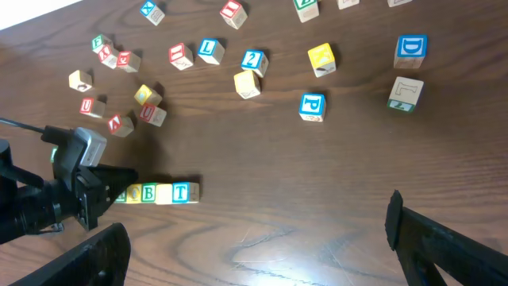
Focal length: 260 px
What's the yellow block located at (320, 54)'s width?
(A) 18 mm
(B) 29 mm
(B) 29 mm
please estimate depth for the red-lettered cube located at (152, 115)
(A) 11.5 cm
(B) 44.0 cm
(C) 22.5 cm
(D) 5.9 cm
(B) 44.0 cm
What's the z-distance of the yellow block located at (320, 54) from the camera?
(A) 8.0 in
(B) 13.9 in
(B) 13.9 in
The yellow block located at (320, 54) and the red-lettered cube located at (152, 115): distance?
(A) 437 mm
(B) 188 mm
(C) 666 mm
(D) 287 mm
(D) 287 mm
